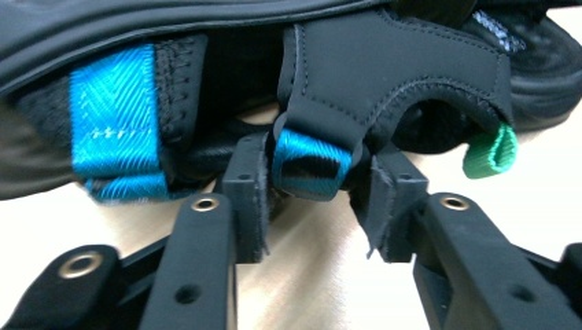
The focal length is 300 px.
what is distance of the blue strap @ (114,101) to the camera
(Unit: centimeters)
9.3 cm.
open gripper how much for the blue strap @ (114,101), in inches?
1.0 in.
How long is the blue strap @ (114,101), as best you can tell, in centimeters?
4.6 cm.
